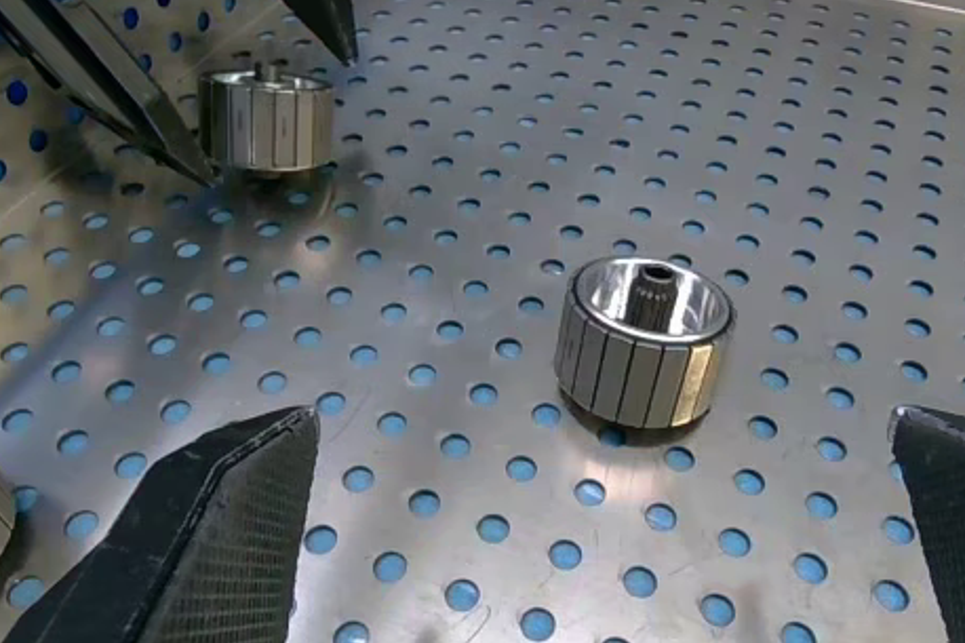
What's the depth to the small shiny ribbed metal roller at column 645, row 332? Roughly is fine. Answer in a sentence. In camera coordinates, the small shiny ribbed metal roller at column 645, row 332 has a depth of 0.17 m.
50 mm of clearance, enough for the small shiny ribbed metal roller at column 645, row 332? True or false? true
